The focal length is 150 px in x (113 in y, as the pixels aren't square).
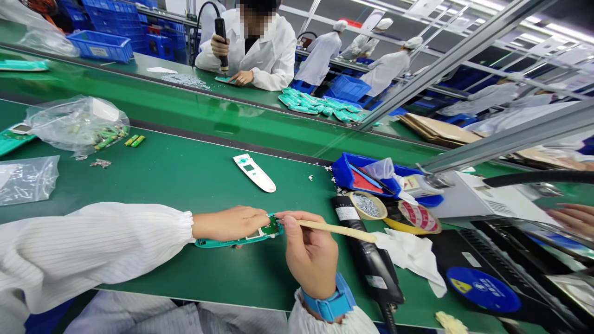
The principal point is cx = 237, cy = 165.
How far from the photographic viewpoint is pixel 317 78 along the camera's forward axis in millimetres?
2518

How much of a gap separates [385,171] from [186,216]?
1.383ft

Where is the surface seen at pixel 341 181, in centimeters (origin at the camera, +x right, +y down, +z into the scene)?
(25.0, 5.2, 35.2)

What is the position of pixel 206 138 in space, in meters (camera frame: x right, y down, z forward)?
(-0.079, -0.092, 0.380)

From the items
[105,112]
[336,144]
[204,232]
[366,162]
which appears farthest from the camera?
[336,144]

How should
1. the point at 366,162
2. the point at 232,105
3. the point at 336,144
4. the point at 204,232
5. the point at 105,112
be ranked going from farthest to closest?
the point at 232,105, the point at 336,144, the point at 366,162, the point at 105,112, the point at 204,232

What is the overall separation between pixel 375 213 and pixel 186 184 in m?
0.41

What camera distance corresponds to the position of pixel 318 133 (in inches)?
26.93

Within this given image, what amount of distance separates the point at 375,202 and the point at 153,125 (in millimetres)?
580

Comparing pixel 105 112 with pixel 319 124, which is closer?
pixel 105 112

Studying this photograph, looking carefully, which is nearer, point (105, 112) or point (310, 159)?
point (105, 112)

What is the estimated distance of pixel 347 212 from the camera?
0.924ft

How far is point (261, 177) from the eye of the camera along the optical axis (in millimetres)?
321

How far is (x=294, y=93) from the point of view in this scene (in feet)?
2.42

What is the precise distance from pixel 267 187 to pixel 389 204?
28.5 cm

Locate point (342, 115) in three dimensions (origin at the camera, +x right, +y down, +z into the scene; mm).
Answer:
(479, -301, 668)

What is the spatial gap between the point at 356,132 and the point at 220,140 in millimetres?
678

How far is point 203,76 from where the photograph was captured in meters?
0.72

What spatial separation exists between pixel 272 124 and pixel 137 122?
54.6cm

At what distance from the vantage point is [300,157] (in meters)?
0.40

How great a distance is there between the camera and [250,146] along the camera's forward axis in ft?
1.25

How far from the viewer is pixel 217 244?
0.21m
